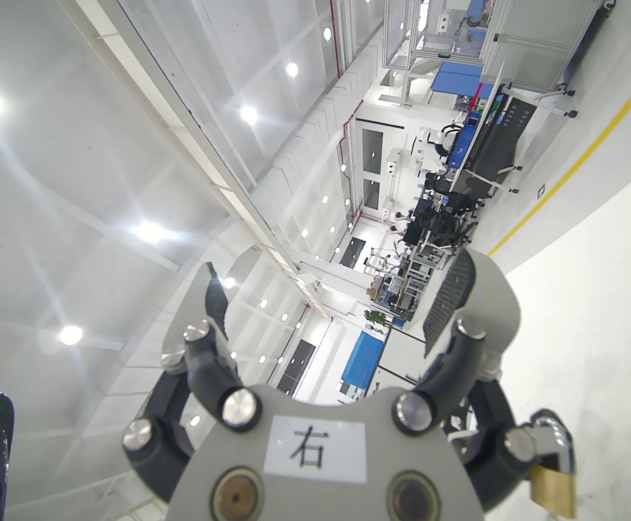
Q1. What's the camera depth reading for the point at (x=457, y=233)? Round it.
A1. The depth is 15 feet.

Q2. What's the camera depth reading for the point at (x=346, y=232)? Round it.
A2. The depth is 26 feet.

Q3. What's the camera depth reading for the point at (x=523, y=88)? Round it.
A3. The depth is 8 feet.

